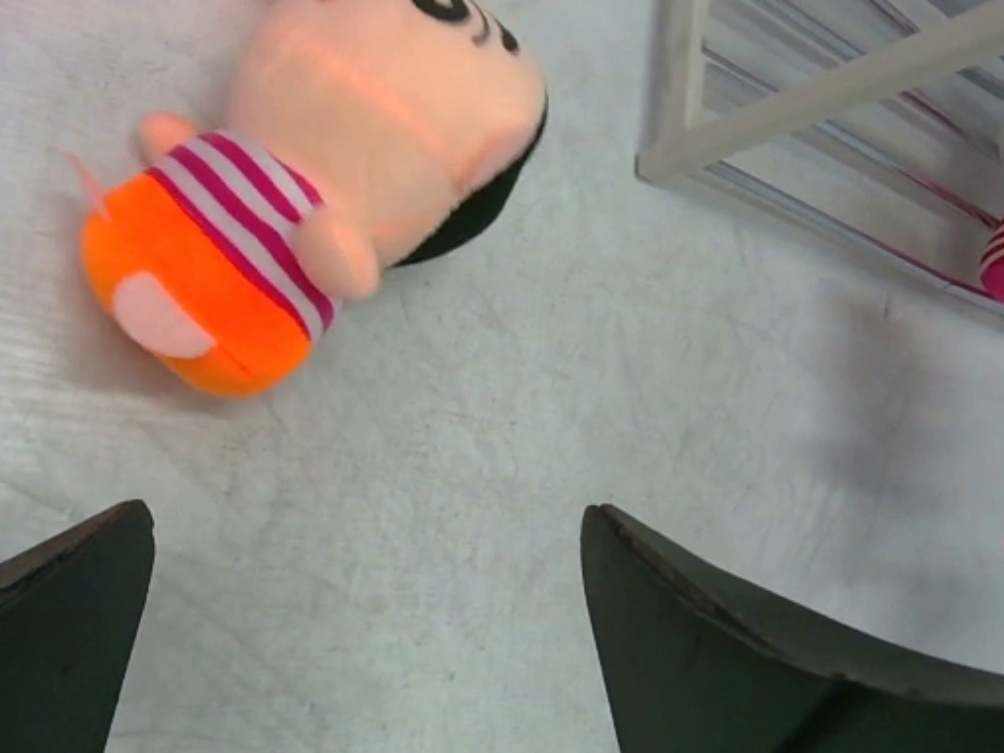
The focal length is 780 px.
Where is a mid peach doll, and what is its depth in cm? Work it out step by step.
Location: (385, 117)
Endpoints: (132, 336), (492, 17)
Size in pixels = √((492 - 132)² + (336 - 17)²) = 481 px
Real size ≈ 15.6 cm
Distance from the camera = focal length · real size / size in pixels = 780 · 15.6 / 481 = 25.3 cm
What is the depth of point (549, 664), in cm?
38.7
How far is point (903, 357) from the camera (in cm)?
56.1
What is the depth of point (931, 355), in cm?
58.2
